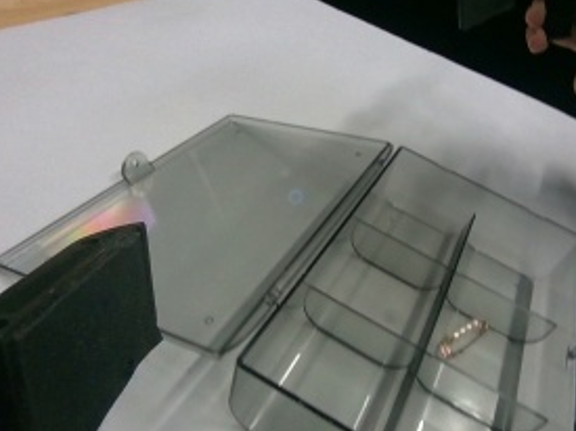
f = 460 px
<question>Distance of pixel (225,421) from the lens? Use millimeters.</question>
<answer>184 mm.</answer>
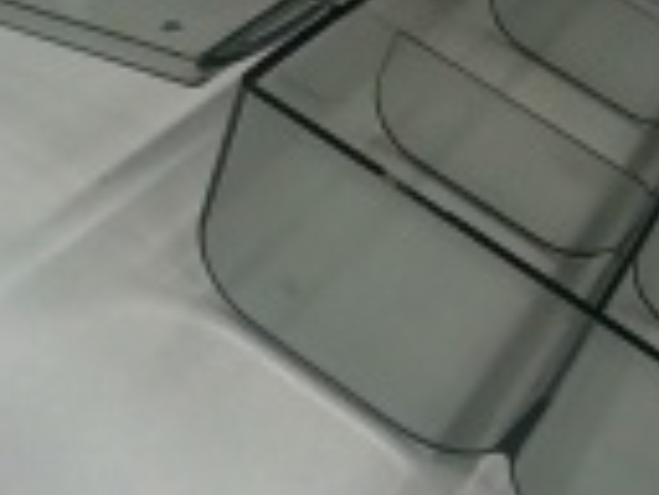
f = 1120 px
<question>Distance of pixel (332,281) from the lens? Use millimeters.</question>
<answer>173 mm.</answer>
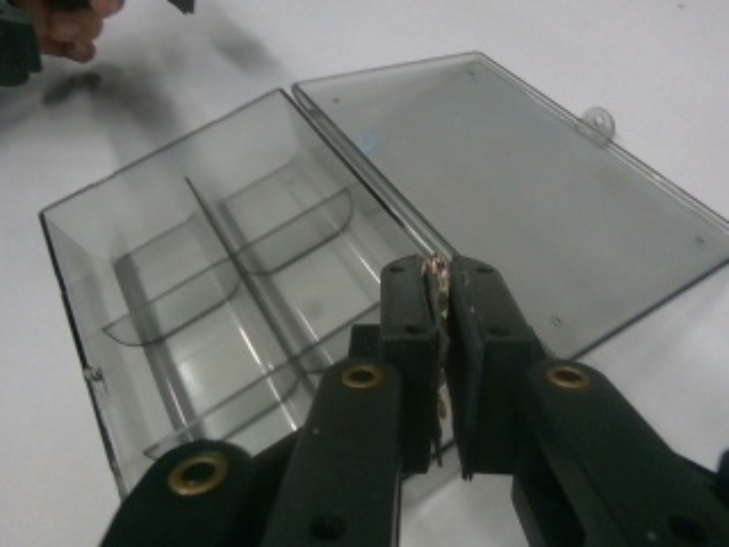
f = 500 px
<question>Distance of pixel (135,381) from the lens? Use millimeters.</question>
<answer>212 mm.</answer>
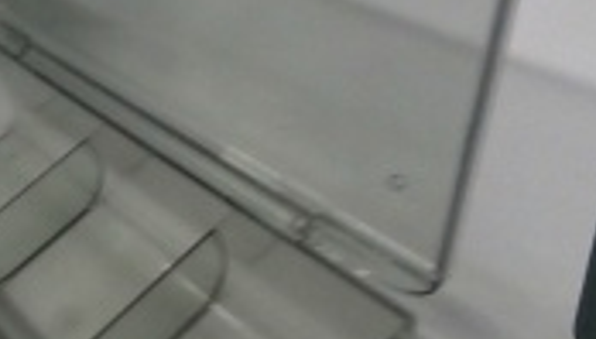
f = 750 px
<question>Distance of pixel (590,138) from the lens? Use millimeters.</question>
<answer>230 mm.</answer>
